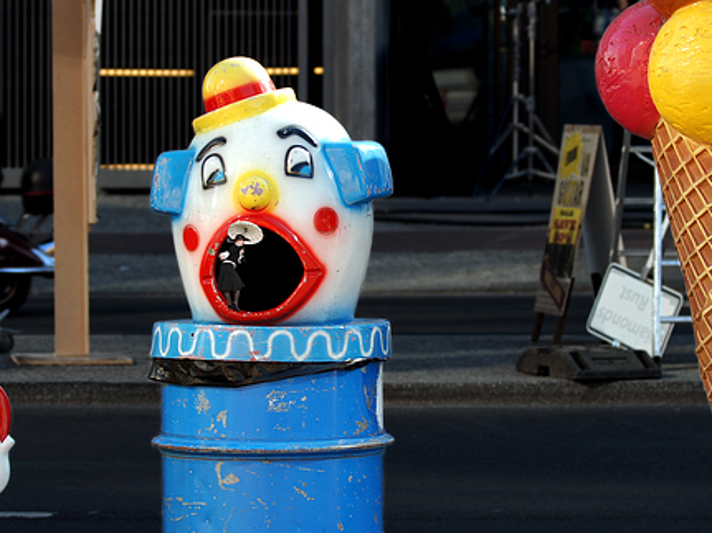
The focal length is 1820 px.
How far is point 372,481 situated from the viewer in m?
5.20

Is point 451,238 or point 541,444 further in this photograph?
point 451,238

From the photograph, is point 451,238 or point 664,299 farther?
point 451,238

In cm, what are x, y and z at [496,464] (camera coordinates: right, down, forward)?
(70, 99, 914)

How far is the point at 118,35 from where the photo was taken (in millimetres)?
24355

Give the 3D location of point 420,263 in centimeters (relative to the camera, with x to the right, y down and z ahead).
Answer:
(63, -3, 1773)

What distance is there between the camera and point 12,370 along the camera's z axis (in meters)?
11.4

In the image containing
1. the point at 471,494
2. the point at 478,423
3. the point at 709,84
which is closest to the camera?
the point at 709,84

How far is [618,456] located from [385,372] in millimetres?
2275

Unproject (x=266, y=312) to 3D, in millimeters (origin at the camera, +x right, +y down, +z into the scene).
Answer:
(-248, 129, 5097)

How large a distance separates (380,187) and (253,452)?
833 millimetres

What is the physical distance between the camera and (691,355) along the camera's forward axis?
1268 centimetres

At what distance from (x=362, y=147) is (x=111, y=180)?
1930 cm

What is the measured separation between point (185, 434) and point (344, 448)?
449 mm

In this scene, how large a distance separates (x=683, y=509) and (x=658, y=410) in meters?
2.70

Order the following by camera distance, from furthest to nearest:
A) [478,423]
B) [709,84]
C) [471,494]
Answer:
[478,423] > [471,494] > [709,84]

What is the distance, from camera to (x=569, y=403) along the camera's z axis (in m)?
10.9

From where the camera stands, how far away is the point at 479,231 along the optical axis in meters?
20.5

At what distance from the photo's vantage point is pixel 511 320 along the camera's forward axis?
1480cm

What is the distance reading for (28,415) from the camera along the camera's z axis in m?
10.6

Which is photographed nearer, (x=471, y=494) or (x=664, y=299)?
(x=471, y=494)

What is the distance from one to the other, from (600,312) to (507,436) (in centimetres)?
205

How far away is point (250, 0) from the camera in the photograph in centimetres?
2436
